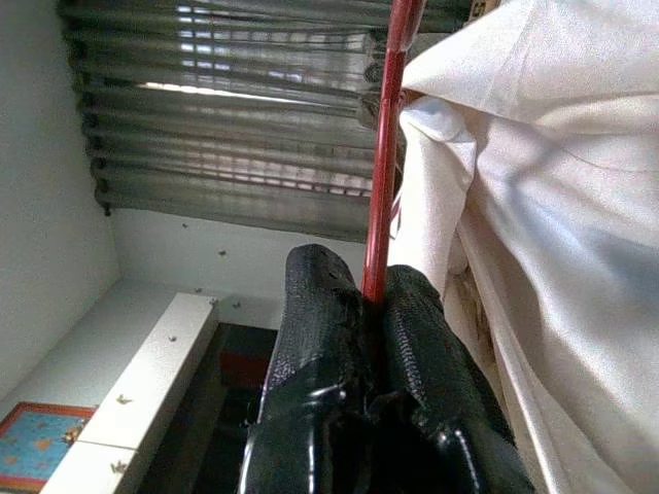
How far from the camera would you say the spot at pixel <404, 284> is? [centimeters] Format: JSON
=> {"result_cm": 8.0}
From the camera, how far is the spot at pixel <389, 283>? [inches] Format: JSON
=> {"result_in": 3.2}
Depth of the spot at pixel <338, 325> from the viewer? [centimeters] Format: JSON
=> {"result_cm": 6.4}
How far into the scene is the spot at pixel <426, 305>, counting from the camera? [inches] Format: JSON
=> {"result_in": 2.9}
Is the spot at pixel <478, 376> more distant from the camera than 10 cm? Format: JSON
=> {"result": false}
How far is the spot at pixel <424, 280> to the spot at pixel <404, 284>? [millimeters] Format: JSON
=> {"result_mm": 6}
